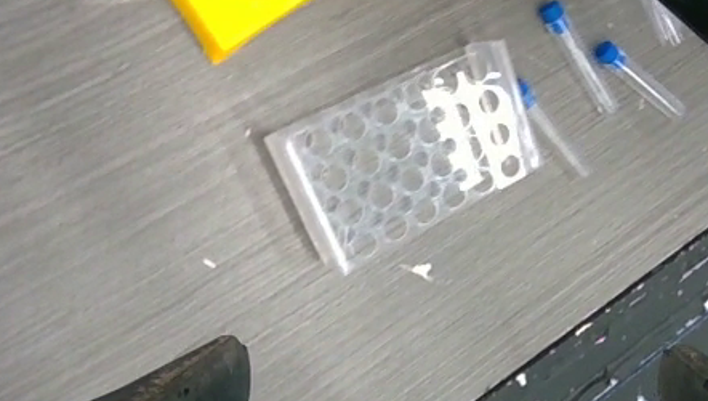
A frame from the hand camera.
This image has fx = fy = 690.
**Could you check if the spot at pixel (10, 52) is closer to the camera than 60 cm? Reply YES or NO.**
YES

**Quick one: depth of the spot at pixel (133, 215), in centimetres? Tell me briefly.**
35.4 cm.

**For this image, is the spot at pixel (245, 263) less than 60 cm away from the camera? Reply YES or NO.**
YES

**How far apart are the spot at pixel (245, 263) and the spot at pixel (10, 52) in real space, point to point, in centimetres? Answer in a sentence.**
I'd say 13.9 cm.

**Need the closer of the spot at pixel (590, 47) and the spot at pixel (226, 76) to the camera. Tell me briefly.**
The spot at pixel (226, 76), it seems.

